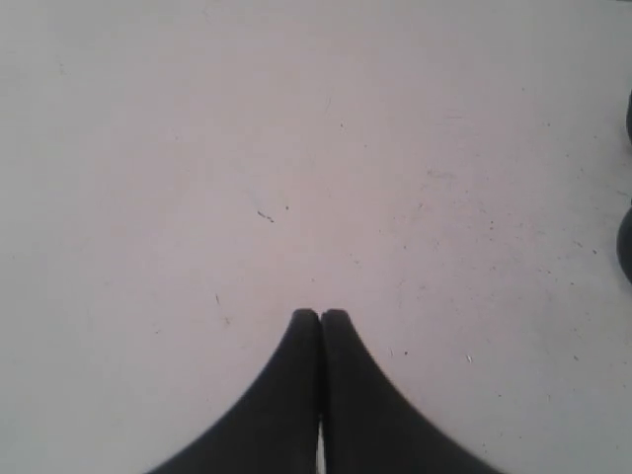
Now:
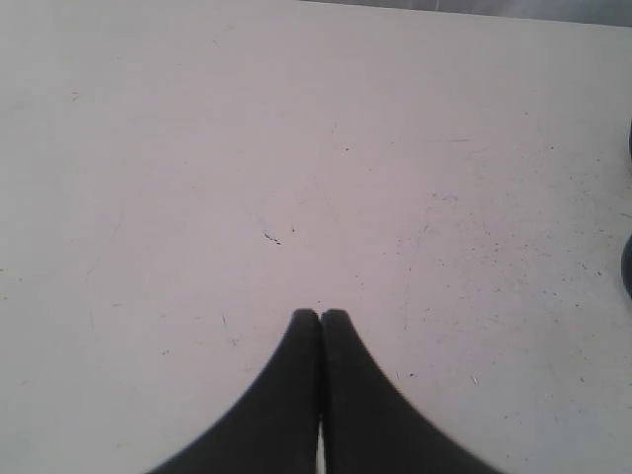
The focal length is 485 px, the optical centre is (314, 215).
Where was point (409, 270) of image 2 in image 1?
[404, 248]
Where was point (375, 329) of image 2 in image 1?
[370, 308]
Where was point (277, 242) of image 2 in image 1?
[271, 220]
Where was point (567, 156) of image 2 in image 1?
[564, 133]
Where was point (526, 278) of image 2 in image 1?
[522, 257]
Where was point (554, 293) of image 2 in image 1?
[549, 272]
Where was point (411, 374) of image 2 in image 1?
[405, 352]
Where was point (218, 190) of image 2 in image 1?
[209, 167]
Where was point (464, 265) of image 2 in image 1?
[459, 243]
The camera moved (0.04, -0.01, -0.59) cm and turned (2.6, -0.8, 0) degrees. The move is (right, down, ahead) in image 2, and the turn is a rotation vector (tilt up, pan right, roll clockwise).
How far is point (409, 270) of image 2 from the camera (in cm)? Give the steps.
In image 1: (404, 248)
Lens distortion: small
With the camera's turn undone = (404, 248) rotated by (-2.6, 0.8, 0) degrees = (411, 270)
Parallax in x = 411 − 409 = 2 px, too small to triangulate
Depth ≈ 30.2 cm
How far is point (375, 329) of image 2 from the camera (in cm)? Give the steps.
In image 1: (370, 308)
Lens distortion: small
With the camera's turn undone = (370, 308) rotated by (-2.6, 0.8, 0) degrees = (377, 331)
Parallax in x = 377 − 375 = 2 px, too small to triangulate
Depth ≈ 26.9 cm
